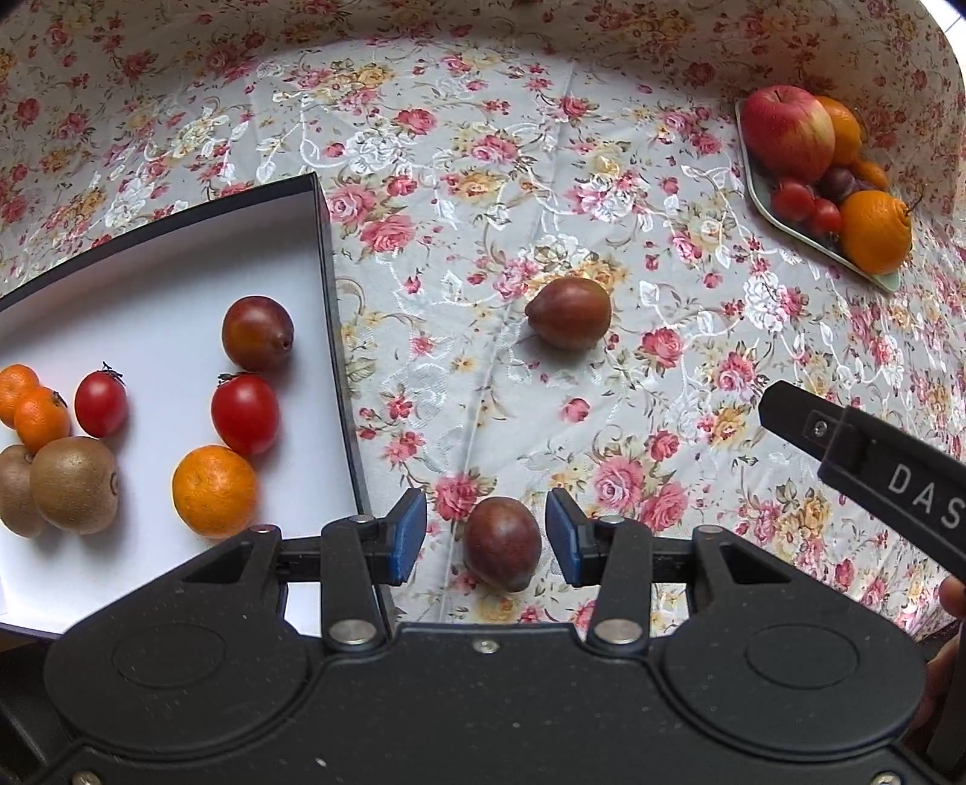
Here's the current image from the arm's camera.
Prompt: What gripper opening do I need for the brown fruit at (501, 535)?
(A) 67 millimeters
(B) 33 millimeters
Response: (B)

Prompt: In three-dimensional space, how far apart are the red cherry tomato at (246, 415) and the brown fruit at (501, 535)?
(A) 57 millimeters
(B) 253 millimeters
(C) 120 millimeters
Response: (C)

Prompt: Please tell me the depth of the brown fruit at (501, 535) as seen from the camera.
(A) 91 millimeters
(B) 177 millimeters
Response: (B)

